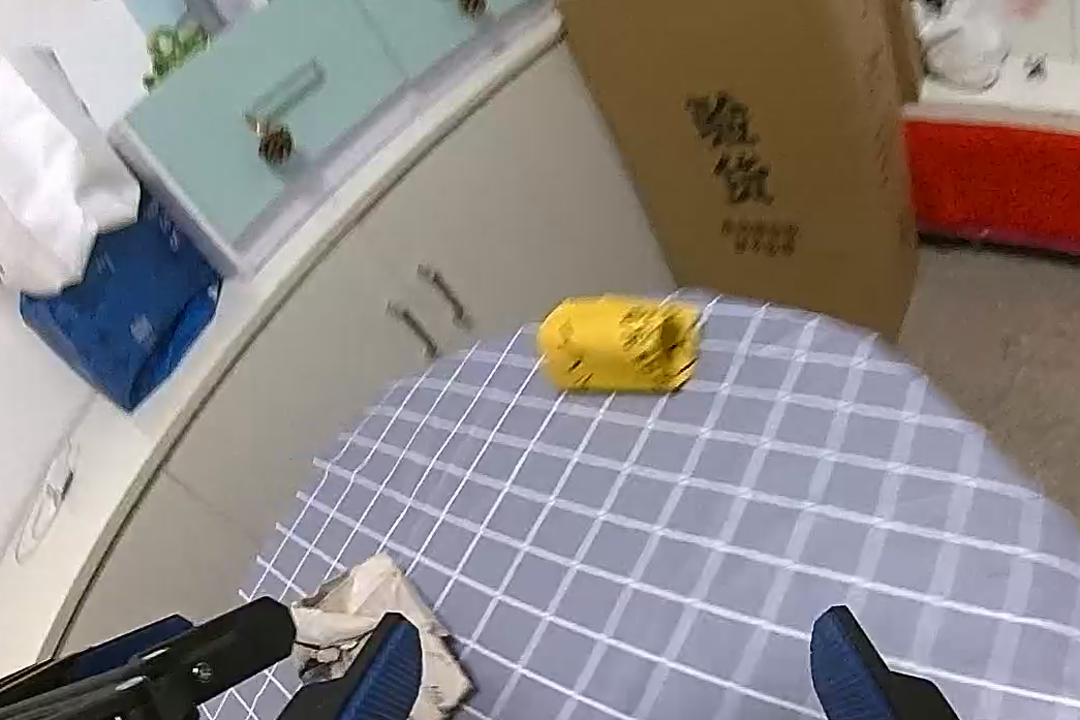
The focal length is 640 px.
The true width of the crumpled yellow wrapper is 62 millimetres.
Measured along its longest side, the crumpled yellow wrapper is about 106 millimetres.
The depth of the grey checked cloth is 310 millimetres.
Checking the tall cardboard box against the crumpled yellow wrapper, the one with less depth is the crumpled yellow wrapper.
